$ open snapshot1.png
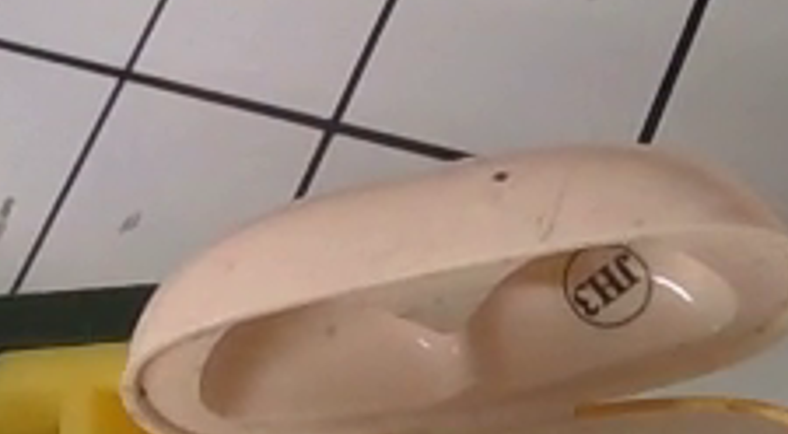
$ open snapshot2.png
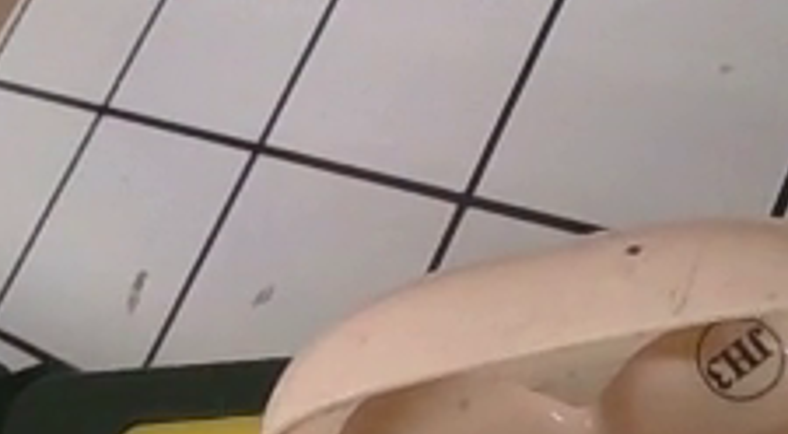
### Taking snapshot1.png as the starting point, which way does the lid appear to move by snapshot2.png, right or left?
right

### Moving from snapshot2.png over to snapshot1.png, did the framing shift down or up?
down

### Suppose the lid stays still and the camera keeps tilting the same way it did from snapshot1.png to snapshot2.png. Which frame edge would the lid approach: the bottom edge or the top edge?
the bottom edge

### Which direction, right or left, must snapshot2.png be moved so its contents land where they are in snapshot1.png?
left

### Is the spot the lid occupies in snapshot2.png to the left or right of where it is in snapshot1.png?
right

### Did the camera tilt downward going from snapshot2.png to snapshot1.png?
yes

